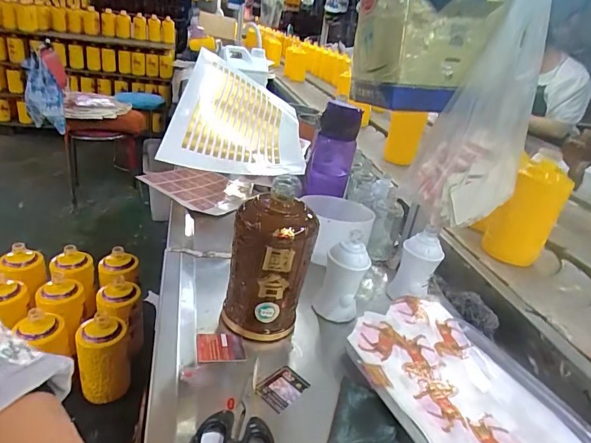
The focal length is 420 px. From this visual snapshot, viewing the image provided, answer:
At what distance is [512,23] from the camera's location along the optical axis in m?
0.476

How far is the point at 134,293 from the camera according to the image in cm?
84.1

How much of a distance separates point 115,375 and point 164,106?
1.613 metres

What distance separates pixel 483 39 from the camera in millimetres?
483

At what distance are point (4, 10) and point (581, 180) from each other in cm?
279.5

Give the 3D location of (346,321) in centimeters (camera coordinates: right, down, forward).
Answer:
(6.6, 13.1, 54.2)

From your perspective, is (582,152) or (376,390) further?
(582,152)

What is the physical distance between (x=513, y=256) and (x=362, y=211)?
0.264 meters

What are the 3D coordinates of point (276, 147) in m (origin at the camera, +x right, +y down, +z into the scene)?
(-0.039, -0.149, 0.831)

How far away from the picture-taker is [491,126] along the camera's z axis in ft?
1.668

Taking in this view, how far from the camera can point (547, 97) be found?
5.669 feet

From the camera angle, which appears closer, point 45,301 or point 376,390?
point 376,390

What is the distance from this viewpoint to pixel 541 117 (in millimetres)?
1753

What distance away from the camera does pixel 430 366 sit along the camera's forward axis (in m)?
0.489

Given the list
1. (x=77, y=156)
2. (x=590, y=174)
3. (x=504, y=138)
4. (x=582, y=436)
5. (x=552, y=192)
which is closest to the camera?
(x=582, y=436)

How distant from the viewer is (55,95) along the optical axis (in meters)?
1.584

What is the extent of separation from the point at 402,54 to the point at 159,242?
156.9 cm

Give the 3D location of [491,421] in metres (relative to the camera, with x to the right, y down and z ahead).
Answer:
(0.202, 0.207, 0.436)

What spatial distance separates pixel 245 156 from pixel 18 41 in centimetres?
211.4

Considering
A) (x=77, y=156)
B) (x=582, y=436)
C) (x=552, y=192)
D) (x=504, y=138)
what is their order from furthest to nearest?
(x=77, y=156)
(x=552, y=192)
(x=504, y=138)
(x=582, y=436)

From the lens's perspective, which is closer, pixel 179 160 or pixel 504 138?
pixel 504 138

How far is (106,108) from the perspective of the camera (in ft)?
5.705

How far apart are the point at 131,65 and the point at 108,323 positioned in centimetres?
218.4
